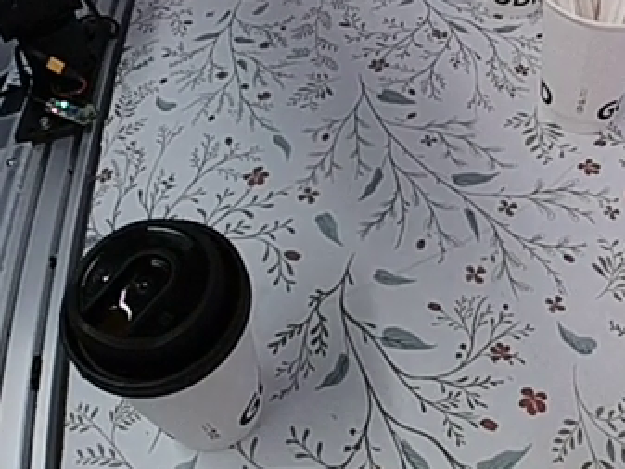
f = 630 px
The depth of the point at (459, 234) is 41 centimetres.
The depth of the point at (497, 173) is 44 centimetres.
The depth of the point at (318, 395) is 35 centimetres.
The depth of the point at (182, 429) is 30 centimetres.
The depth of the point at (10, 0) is 48 centimetres.
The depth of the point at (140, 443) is 34 centimetres.
